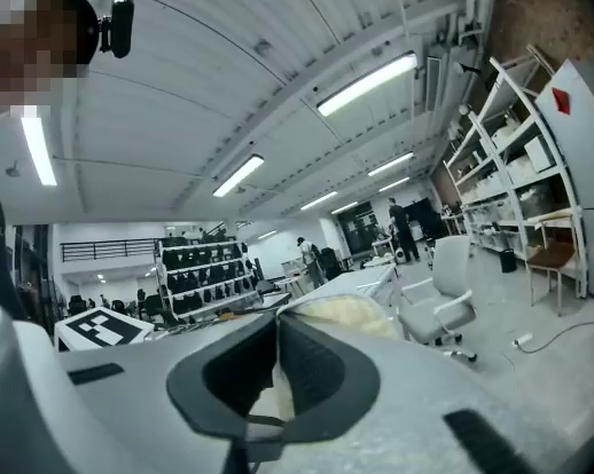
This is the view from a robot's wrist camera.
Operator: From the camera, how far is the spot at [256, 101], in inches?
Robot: That's 64.6 inches.
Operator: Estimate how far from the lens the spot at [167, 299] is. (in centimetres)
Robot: 273.0 centimetres from the camera.
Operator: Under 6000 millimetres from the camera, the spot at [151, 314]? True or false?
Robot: true
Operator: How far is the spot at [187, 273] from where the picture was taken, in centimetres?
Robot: I'd say 279.0 centimetres.
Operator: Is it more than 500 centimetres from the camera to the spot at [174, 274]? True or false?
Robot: false
